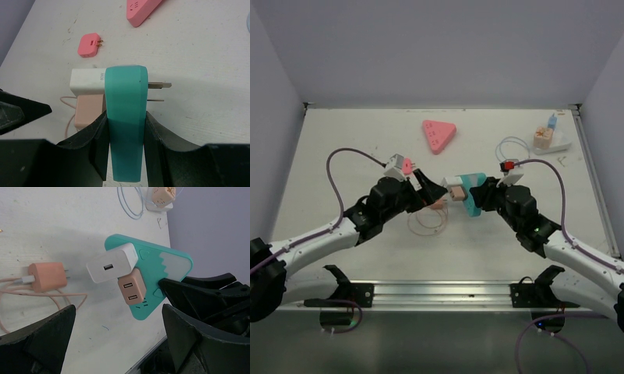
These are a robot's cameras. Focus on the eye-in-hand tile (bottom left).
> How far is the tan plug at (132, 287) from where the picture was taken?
about 19.2 centimeters
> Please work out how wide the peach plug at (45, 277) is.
about 4.3 centimeters
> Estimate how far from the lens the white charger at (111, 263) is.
about 17.5 centimeters
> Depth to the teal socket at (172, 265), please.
about 21.6 centimeters
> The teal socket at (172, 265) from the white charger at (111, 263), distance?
about 9.2 centimeters
